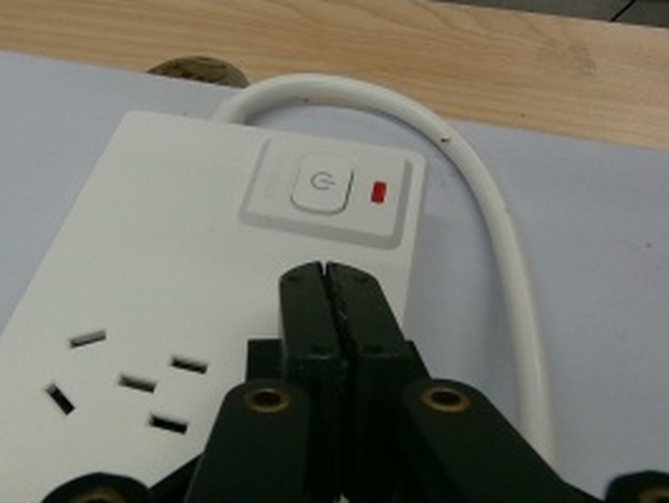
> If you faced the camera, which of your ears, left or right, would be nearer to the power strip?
right
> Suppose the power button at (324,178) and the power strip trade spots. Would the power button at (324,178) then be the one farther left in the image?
yes
